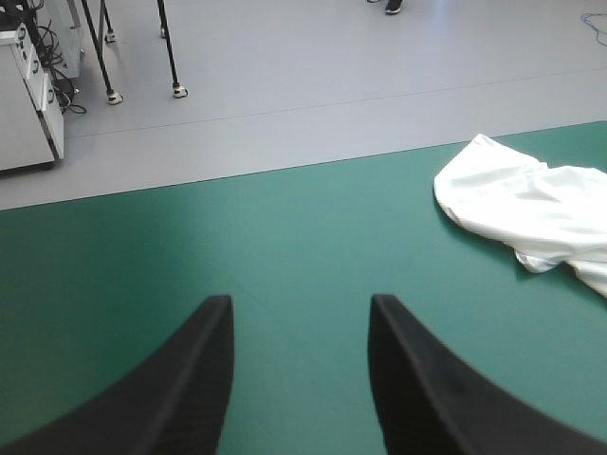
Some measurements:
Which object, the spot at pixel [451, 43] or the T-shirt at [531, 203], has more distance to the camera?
spot at pixel [451, 43]

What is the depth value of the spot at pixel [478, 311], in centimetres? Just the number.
57.6

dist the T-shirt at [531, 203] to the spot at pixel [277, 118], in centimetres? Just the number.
170.6

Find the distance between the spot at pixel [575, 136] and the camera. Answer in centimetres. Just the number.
89.1

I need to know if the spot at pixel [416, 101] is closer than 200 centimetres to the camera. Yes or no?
No

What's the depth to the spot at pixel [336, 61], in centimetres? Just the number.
279.4

